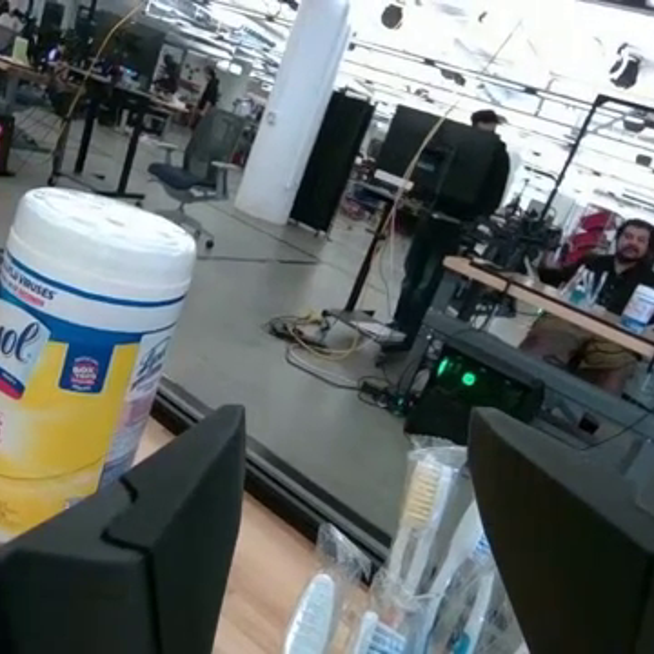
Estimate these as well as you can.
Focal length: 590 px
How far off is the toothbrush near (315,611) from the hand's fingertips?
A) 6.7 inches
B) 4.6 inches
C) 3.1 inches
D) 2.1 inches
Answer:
B) 4.6 inches
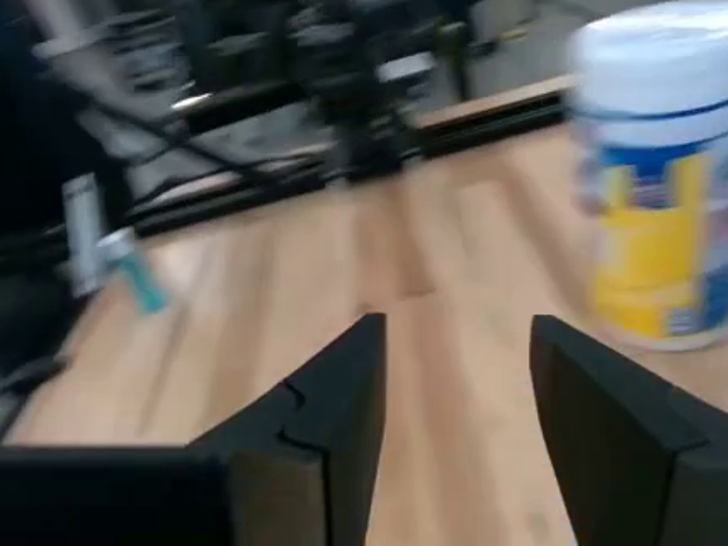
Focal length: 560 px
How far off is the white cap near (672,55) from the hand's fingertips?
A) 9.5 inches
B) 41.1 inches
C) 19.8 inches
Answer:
A) 9.5 inches
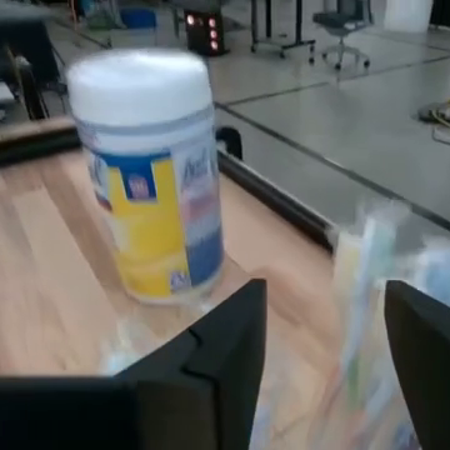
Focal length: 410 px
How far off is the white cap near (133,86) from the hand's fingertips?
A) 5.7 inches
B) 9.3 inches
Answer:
B) 9.3 inches
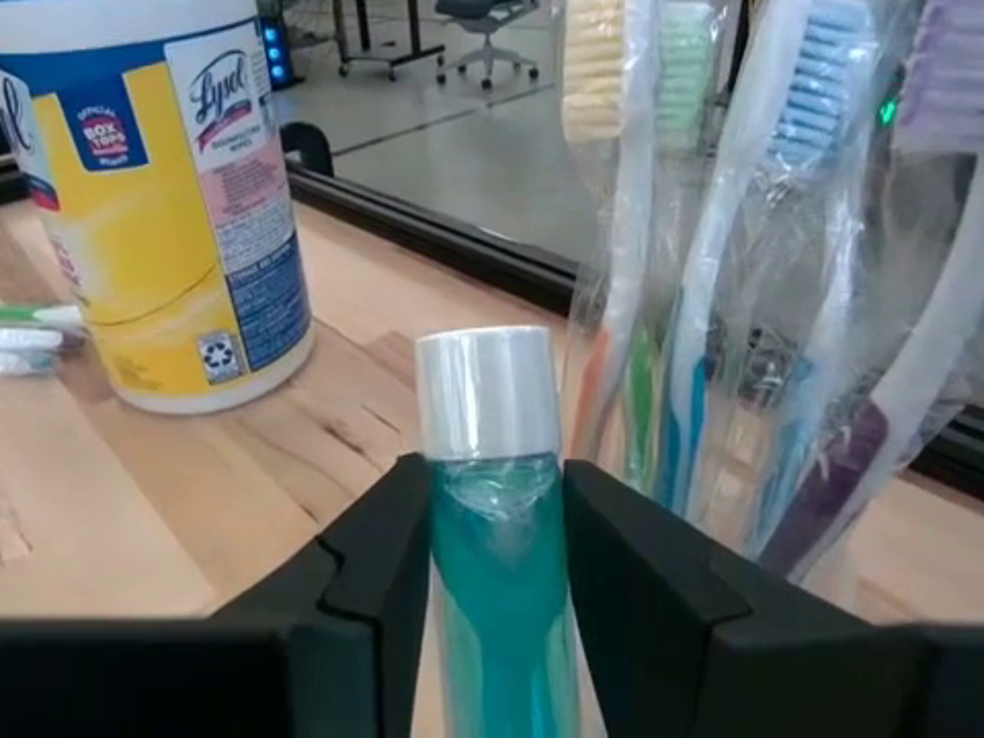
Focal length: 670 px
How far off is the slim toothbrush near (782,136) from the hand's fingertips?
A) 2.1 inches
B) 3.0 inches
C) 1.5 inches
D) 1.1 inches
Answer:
B) 3.0 inches
